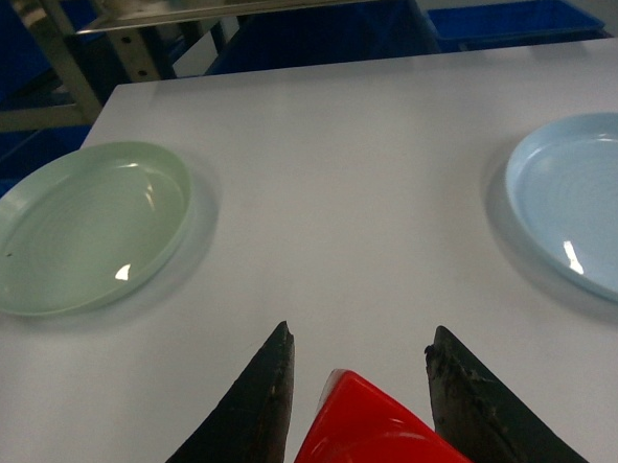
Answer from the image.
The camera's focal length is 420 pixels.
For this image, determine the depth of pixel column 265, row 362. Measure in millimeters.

Approx. 81 millimeters.

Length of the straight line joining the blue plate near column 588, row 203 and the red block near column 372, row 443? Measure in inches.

Approx. 12.7 inches.

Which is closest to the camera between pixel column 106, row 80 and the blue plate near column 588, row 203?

The blue plate near column 588, row 203.

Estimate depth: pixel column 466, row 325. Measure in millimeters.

Approx. 268 millimeters.

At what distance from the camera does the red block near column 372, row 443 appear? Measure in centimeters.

Approx. 6.4 centimeters.

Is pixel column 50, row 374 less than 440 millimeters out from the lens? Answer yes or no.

Yes.

